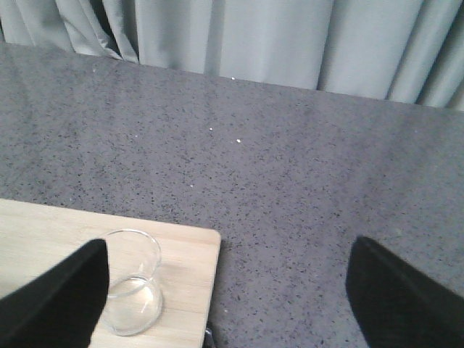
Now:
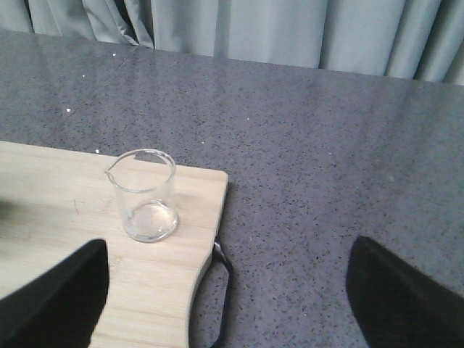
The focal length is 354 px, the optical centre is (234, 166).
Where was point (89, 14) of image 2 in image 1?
[66, 23]
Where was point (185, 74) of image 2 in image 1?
[172, 96]
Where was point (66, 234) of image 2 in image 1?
hidden
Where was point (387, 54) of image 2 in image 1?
[390, 77]
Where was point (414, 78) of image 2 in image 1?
[417, 103]
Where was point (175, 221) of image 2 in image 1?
[159, 304]
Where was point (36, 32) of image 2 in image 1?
[7, 42]
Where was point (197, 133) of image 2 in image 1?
[185, 172]
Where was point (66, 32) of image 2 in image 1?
[40, 43]
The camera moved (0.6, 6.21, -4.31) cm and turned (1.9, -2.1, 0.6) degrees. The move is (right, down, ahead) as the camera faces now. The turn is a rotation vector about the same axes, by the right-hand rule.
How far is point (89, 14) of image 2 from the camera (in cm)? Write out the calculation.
Match in image 1: (66, 23)
Lens distortion: small
With the camera's turn undone = (66, 23) rotated by (-1.9, 2.1, -0.6) degrees = (82, 40)
Disparity in y = 40 - 14 = 26 px
Pixels from centre = 40 - 166 = -126 px
Depth = (focal length * move down - pixels from centre * move ahead) / disparity = (354 * 6.21 - (-126) * (-4.31)) / 26 = (2198.34 - 543.06) / 26 = 1655.28 / 26 = 63.7 cm
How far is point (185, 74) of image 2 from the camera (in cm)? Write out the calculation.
Match in image 1: (172, 96)
Lens distortion: small
With the camera's turn undone = (172, 96) rotated by (-1.9, 2.1, -0.6) degrees = (185, 109)
Disparity in y = 109 - 74 = 35 px
Pixels from centre = 109 - 166 = -57 px
Depth = (focal length * move down - pixels from centre * move ahead) / disparity = (354 * 6.21 - (-57) * (-4.31)) / 35 = (2198.34 - 245.67) / 35 = 1952.67 / 35 = 55.8 cm
